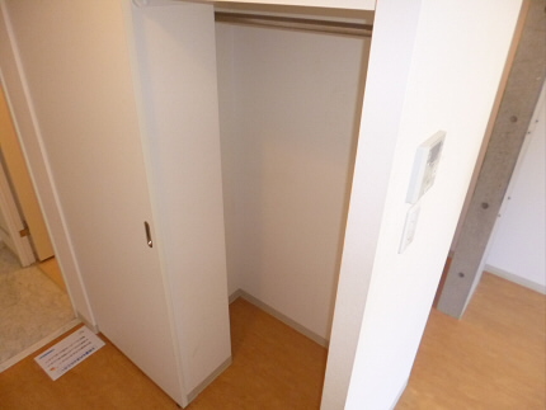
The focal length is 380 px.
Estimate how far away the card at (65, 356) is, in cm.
210.3
